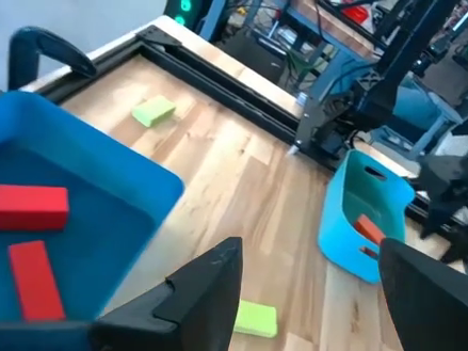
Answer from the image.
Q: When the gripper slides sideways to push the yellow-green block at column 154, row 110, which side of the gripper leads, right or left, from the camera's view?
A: Left
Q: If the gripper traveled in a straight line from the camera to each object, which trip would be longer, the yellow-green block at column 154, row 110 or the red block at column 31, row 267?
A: The yellow-green block
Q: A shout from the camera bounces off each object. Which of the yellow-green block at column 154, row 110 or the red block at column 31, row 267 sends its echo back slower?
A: The yellow-green block
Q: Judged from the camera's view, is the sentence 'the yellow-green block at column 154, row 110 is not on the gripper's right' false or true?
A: True
